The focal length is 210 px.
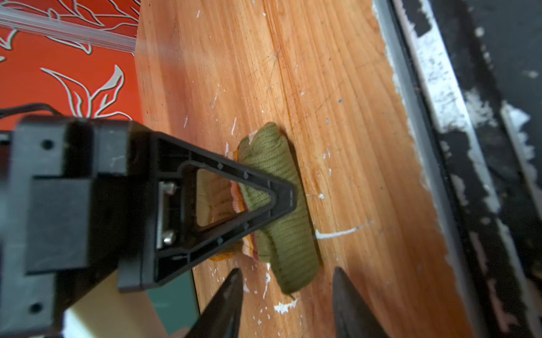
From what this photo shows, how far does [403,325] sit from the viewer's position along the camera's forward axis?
93mm

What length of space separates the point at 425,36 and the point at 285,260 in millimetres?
121

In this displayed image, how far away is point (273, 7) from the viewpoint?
5.46 inches

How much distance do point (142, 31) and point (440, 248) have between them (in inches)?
27.52

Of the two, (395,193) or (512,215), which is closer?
(512,215)

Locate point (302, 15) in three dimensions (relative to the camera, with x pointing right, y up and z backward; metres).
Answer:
(0.019, 0.086, -0.119)

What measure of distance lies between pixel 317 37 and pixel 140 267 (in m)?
0.138

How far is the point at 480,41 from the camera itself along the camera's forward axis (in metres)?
0.064

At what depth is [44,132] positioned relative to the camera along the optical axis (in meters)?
0.068

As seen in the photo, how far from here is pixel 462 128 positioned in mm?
71

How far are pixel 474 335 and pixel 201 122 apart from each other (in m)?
0.279

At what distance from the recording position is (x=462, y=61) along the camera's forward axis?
6.9cm

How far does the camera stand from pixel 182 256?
3.98 inches

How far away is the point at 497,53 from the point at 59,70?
89.3 centimetres

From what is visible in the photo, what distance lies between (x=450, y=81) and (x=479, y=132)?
0.020m

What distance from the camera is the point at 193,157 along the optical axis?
10.5 centimetres

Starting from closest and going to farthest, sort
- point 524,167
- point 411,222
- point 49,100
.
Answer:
point 524,167
point 411,222
point 49,100

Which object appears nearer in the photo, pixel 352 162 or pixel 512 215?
pixel 512 215

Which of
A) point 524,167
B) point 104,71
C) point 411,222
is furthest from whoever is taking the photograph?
point 104,71

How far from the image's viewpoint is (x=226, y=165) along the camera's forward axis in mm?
113

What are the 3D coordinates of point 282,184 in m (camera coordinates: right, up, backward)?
(0.007, -0.008, -0.121)

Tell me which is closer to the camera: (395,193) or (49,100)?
(395,193)

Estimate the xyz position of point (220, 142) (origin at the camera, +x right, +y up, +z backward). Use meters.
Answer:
(-0.055, 0.028, -0.231)
